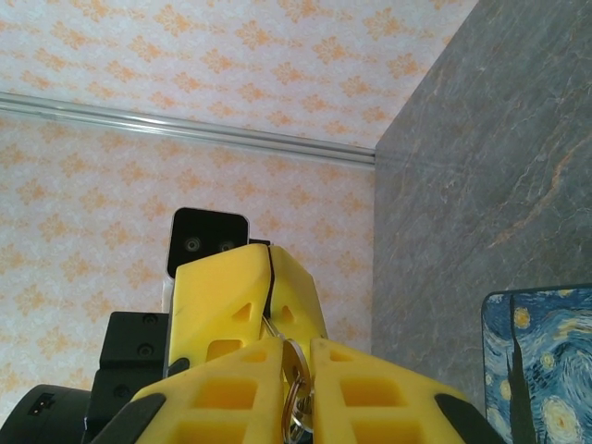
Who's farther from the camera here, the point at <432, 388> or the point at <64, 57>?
point at <64, 57>
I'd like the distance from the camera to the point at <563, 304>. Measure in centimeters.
18.8
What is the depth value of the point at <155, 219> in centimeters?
76.2
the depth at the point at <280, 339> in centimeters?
8.8
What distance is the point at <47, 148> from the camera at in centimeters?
77.1
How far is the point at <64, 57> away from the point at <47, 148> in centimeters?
21.9
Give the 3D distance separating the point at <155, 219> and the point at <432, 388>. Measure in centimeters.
77.0
